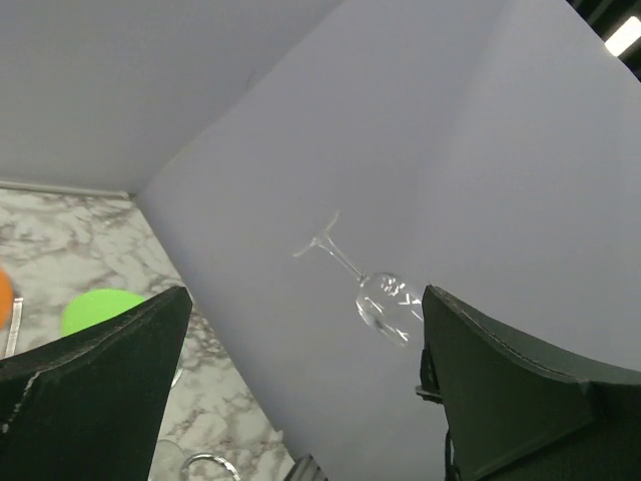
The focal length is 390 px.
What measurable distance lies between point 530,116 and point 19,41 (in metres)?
0.784

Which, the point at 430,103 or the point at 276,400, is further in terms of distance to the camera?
the point at 276,400

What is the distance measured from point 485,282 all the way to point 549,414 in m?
0.724

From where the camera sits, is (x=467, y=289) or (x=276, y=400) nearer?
(x=467, y=289)

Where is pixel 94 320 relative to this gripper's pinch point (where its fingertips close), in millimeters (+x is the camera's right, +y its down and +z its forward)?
(-137, 28, 95)

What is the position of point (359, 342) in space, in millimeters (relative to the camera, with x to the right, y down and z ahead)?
(74, 203, 825)

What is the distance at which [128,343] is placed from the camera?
10.3 cm

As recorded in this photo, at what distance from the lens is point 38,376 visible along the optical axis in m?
0.071

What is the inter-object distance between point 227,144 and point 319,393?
1.955 feet

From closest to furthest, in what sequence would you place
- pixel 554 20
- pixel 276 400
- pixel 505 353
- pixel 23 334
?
pixel 505 353 → pixel 23 334 → pixel 554 20 → pixel 276 400

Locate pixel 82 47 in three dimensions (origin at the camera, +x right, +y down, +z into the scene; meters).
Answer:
(-0.343, -0.281, 0.552)

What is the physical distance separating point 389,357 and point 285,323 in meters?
0.236

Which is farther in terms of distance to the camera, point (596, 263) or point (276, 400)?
point (276, 400)

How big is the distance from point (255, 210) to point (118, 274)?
0.308 metres

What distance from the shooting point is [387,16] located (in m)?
0.770

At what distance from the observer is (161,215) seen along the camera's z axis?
3.167 feet

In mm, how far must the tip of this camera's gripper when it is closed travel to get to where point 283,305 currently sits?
741

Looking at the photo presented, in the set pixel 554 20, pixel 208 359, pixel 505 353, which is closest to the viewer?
pixel 505 353

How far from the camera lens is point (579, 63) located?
0.664 meters

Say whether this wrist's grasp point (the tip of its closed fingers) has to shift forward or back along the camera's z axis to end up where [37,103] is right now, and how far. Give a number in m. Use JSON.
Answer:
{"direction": "forward", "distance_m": 0.439}

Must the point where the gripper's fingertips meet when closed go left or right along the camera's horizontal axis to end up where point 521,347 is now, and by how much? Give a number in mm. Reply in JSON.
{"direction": "right", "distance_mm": 51}

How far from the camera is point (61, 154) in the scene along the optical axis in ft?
2.323

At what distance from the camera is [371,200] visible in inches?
31.56

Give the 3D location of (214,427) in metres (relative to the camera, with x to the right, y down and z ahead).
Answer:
(-0.202, 0.336, 0.721)

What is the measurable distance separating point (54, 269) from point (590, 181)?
92.4cm

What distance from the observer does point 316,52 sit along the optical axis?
0.821 metres

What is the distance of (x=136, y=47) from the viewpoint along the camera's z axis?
0.607m
